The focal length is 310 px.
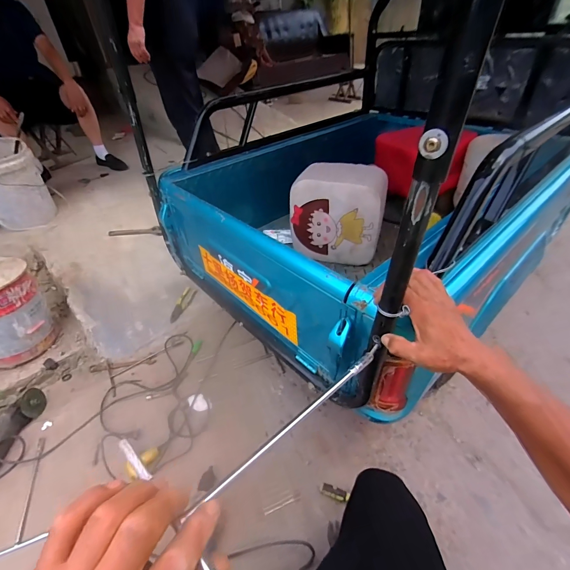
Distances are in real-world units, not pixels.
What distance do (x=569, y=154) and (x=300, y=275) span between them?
93.7cm

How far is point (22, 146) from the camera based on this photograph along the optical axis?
5.337 ft

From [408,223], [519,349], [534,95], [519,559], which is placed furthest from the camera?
[519,349]

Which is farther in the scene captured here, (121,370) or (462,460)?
(121,370)

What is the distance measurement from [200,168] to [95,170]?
182.2 centimetres

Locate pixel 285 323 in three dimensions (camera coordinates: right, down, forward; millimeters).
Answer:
(0, 88, 704)

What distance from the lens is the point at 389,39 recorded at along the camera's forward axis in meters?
1.24

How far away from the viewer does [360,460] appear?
2.950ft

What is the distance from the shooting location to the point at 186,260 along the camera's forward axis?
40.93 inches

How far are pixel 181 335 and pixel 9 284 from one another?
63.6cm

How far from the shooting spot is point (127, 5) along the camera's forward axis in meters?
1.39

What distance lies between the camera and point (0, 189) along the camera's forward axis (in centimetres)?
154.3

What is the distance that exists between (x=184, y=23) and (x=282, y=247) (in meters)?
1.76

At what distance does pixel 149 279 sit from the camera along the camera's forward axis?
5.060 ft

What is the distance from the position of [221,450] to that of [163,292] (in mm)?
878

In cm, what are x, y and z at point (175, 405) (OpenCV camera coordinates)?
(-38.2, 41.9, 108.2)

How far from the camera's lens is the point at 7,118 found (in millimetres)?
1756

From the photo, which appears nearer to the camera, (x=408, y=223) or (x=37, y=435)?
(x=408, y=223)

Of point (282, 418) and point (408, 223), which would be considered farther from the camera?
point (282, 418)

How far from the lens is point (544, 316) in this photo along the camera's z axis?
4.035 feet

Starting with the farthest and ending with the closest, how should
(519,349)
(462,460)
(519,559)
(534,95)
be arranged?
(519,349) > (534,95) > (462,460) > (519,559)

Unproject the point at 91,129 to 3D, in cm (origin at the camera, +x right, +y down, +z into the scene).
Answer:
(-133.0, -106.8, 213.6)

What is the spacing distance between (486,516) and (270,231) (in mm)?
1026
